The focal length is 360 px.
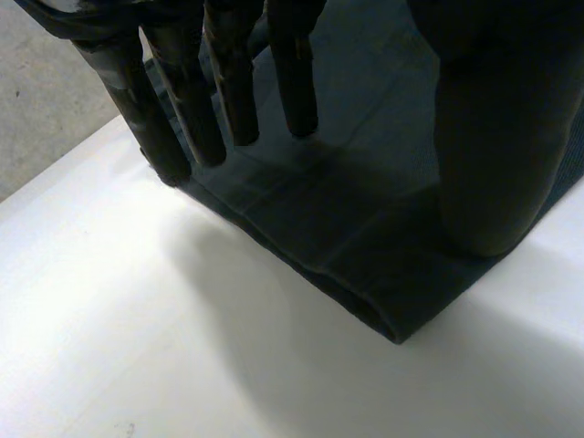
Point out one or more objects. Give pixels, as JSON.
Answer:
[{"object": "shorts", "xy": [366, 238]}]

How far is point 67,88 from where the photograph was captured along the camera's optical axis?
54.0 centimetres

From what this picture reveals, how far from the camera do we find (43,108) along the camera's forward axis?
0.528 m

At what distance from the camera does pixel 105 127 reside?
55.8cm

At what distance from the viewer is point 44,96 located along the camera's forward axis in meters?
0.525

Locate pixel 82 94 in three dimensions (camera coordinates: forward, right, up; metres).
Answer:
(0.552, -0.327, 0.199)

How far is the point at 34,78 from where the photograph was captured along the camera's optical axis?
0.513 m

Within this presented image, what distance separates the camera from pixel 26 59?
1.651ft

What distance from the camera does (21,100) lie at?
0.512 m

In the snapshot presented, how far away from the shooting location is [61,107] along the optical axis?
54.1 cm
